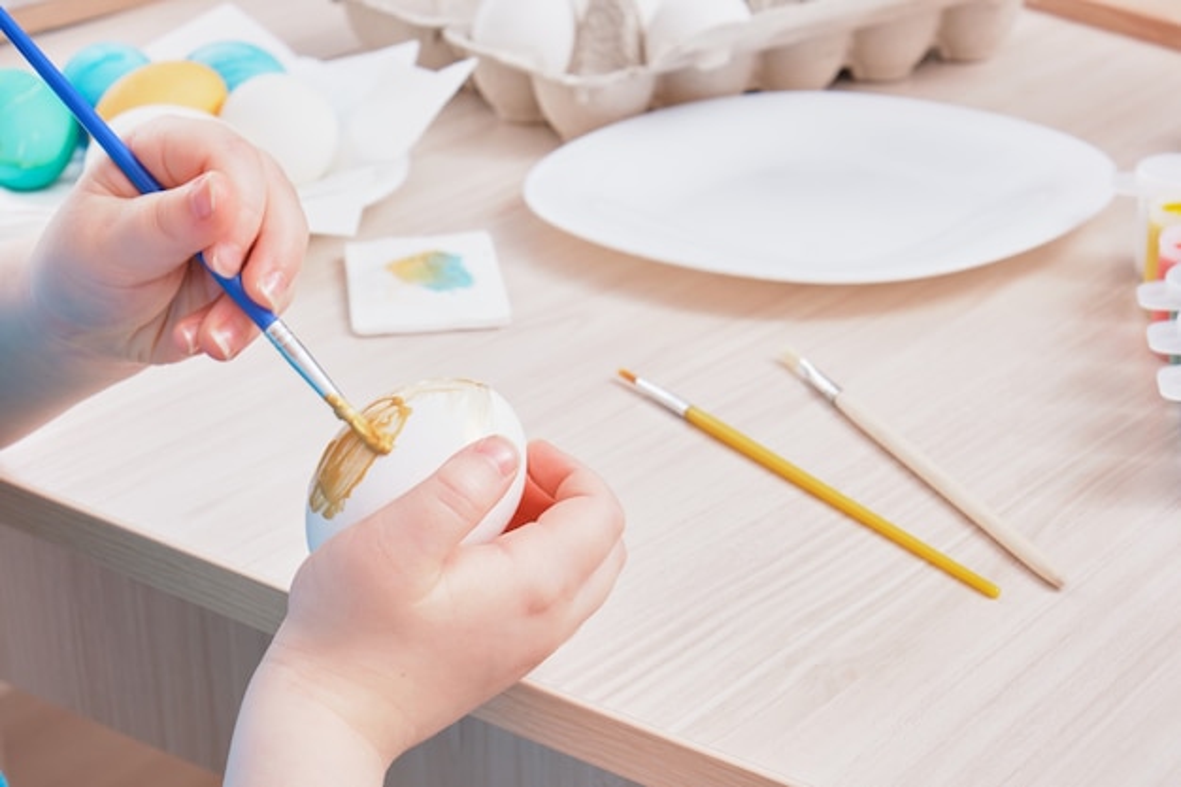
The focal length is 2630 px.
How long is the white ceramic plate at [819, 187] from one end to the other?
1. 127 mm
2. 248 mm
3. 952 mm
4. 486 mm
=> 2. 248 mm
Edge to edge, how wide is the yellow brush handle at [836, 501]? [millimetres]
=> 5 mm
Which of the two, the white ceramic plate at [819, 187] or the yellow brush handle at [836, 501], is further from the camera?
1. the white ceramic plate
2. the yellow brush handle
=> 1. the white ceramic plate
